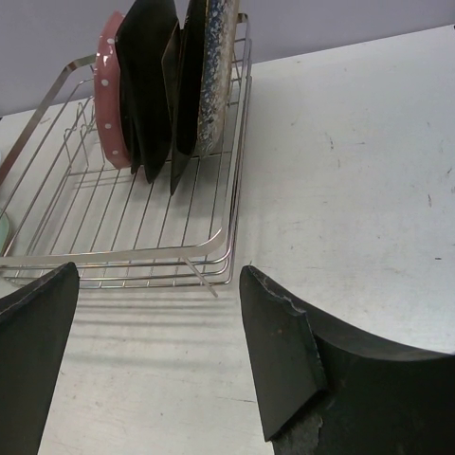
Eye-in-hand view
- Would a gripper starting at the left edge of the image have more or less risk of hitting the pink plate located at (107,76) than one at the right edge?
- more
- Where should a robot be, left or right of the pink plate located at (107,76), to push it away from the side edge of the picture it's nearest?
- left
